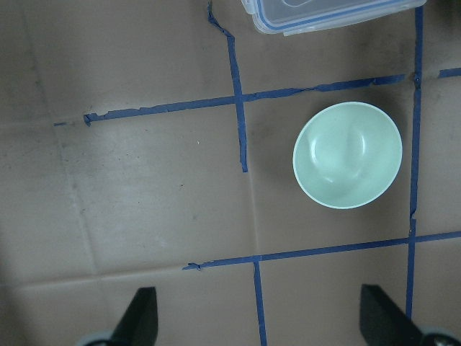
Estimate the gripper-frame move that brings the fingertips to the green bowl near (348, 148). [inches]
right: 5.8, up: 2.5 and forward: 12.0
